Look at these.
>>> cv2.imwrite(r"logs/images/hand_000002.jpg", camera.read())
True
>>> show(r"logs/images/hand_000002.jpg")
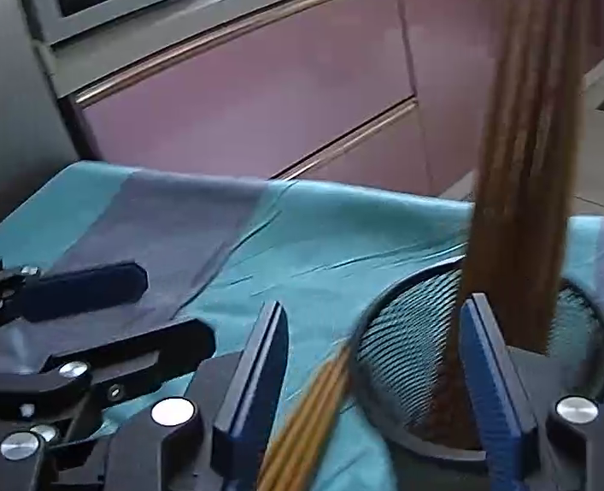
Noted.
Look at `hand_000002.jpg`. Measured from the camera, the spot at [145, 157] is 0.836m away.
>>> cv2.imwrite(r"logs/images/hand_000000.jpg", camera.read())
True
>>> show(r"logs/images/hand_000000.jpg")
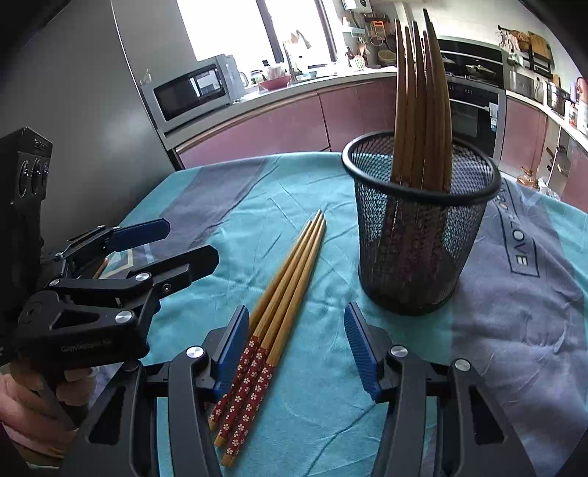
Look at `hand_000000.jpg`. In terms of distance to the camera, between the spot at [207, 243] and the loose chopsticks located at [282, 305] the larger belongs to the spot at [207, 243].
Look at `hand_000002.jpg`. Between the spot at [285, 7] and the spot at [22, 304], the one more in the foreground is the spot at [22, 304].
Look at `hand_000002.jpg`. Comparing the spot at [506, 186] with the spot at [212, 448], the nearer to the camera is the spot at [212, 448].
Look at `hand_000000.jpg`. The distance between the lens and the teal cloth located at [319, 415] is 0.107m.
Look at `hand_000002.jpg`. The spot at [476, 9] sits 1.232m from the camera.
